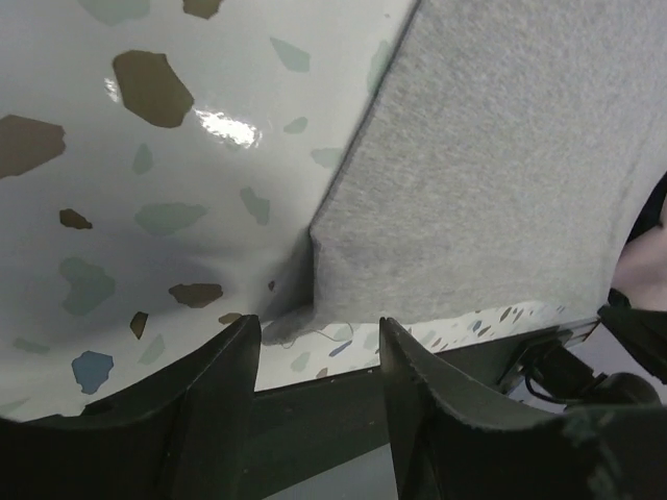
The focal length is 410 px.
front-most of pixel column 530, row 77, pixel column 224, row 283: pixel column 224, row 283
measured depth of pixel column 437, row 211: 21.2 cm
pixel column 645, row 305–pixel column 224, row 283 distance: 58.1 cm
